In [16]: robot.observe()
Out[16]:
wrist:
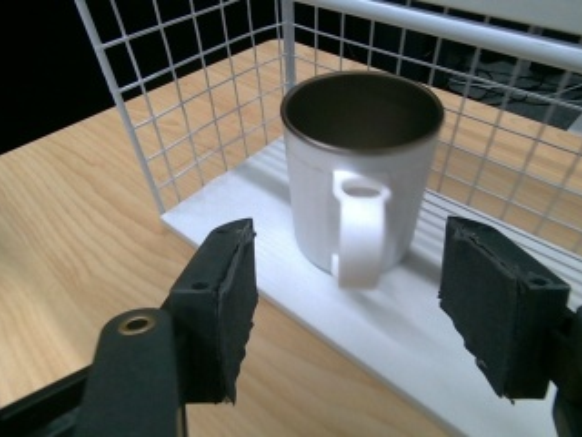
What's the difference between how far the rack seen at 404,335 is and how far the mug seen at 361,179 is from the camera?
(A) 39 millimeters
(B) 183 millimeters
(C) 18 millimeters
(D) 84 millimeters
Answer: (A) 39 millimeters
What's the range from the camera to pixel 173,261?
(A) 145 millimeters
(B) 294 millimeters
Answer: (B) 294 millimeters
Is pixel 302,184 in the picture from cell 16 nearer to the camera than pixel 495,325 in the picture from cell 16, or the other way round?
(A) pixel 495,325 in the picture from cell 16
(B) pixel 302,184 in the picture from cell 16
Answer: (A) pixel 495,325 in the picture from cell 16
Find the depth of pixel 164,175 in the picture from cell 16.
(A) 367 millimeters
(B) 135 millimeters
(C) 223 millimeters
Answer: (A) 367 millimeters
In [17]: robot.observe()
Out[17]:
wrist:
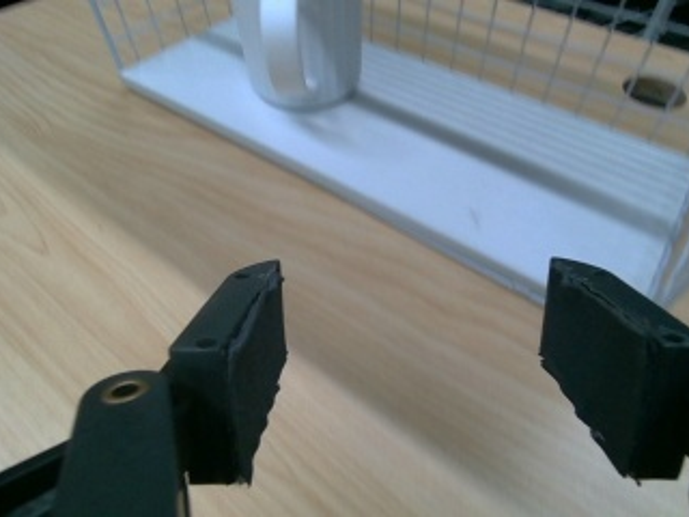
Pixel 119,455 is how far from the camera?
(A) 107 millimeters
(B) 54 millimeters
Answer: (B) 54 millimeters
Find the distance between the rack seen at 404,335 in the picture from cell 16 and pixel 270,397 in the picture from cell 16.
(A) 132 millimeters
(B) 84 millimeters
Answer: (B) 84 millimeters
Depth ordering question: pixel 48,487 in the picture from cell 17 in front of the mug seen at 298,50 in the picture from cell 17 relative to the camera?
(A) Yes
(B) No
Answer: (A) Yes
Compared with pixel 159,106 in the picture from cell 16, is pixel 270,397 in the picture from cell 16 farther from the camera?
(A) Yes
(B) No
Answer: (B) No
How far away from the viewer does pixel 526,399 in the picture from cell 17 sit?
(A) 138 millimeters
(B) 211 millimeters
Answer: (B) 211 millimeters
